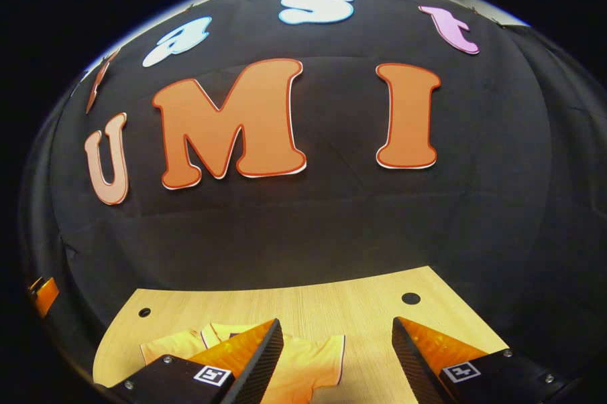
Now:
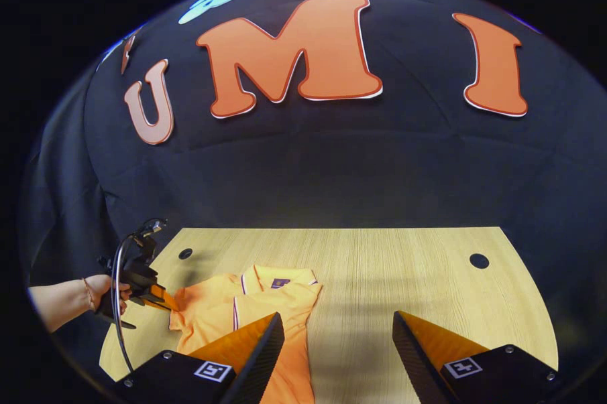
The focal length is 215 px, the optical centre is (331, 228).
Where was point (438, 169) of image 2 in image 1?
[359, 226]
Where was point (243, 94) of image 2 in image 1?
[190, 168]
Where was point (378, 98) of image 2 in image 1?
[303, 171]
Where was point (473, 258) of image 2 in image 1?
[405, 297]
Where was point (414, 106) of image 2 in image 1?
[333, 175]
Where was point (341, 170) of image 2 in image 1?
[276, 236]
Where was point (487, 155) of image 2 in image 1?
[403, 206]
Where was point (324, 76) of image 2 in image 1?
[258, 153]
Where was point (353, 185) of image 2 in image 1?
[288, 248]
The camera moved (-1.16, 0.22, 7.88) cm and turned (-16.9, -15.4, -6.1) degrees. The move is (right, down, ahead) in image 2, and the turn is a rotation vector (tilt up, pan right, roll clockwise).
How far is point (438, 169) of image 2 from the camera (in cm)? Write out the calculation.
Match in image 1: (359, 226)
Lens distortion: too large to triangulate
Depth ≈ 43.4 cm
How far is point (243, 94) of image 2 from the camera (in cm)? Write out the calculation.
Match in image 1: (190, 168)
Lens distortion: too large to triangulate
Depth ≈ 35.8 cm
